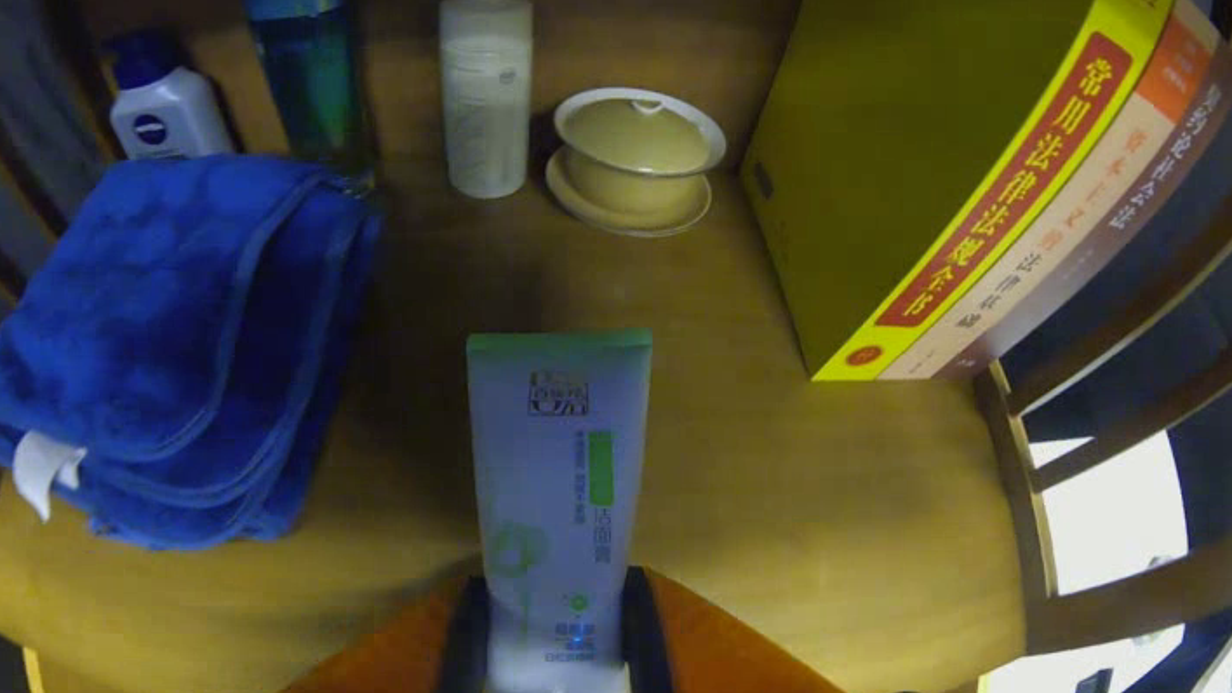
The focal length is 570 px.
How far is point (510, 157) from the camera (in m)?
0.278
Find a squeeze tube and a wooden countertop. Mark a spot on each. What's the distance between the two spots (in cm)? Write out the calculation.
Squeeze tube: at (557, 500), depth ≈ 12.3 cm
Wooden countertop: at (820, 481), depth ≈ 21.7 cm
Difference in the image plane ≈ 11.3 cm
Depth difference = 21.7 − 12.3 = 9.4 cm
Distance = √(difference in the image plane² + depth difference²) = √(11.3² + 9.4²) = 14.7 cm
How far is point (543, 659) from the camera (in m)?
0.127
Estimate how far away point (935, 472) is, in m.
0.220
